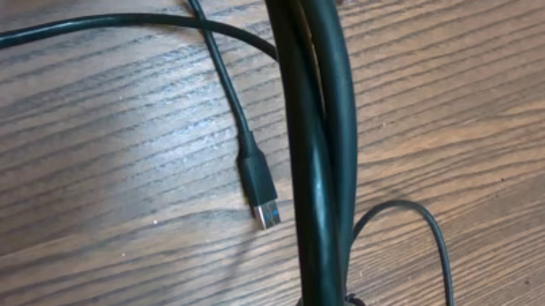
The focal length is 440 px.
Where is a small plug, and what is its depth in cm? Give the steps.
Position in the image: (256, 179)
Opposite edges: (242, 133), (271, 227)
Span in pixels = √((271 - 242)² + (227 - 133)²) = 98 px
Actual span ≈ 5.1 cm
Distance from the camera = focal length × actual span / span in pixels = 440 × 5.1 / 98 = 22.9 cm
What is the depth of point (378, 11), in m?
0.26
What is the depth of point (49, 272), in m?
0.18
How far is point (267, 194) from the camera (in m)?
0.23
